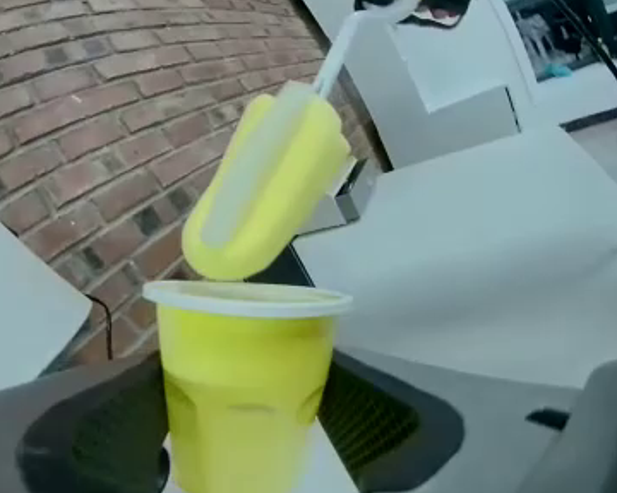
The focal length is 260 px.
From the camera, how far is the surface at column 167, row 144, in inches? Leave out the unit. 16.3
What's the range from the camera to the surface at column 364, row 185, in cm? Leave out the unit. 61.2
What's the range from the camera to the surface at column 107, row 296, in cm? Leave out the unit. 30.9
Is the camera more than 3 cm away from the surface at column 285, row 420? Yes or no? yes
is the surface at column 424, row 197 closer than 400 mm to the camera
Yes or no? no
